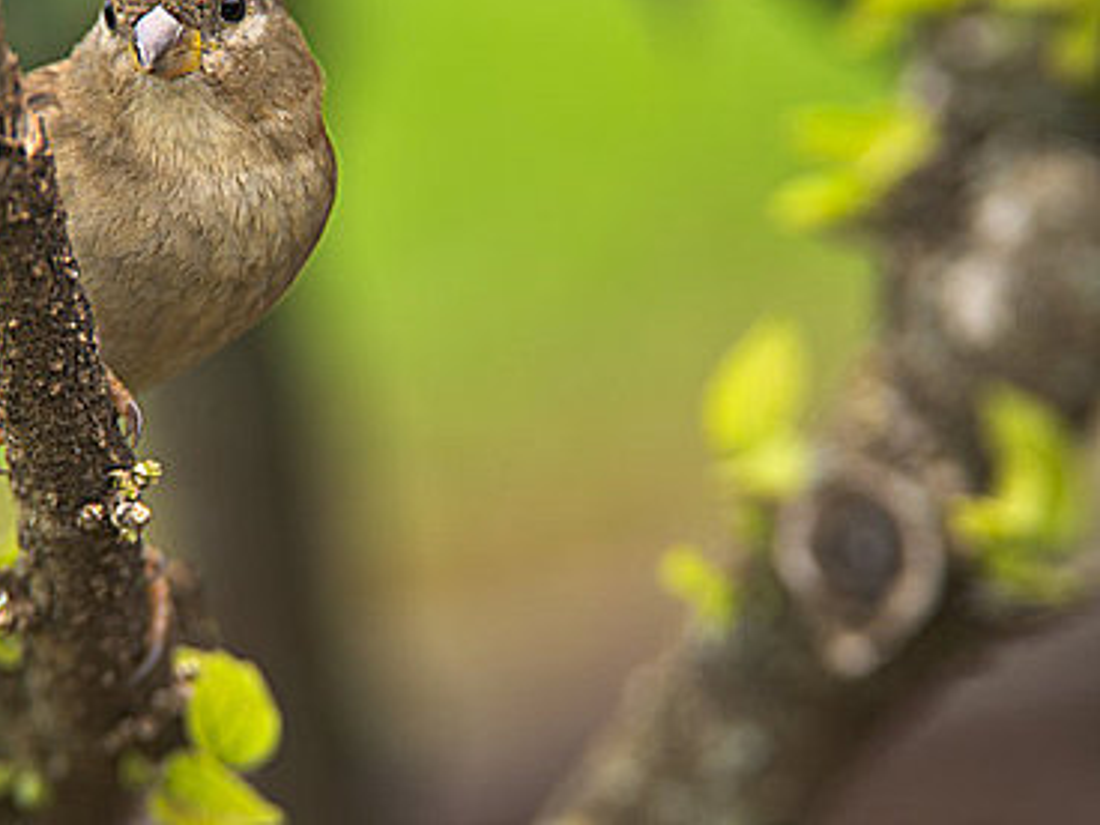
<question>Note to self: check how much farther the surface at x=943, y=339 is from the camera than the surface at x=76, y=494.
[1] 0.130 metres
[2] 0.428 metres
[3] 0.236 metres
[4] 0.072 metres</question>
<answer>3</answer>
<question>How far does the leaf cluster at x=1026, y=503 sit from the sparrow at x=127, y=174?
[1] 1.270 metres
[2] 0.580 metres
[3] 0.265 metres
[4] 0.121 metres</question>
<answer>3</answer>
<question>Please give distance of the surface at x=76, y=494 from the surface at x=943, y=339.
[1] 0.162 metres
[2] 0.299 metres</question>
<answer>2</answer>
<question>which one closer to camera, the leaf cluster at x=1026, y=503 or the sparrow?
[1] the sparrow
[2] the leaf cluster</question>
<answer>1</answer>
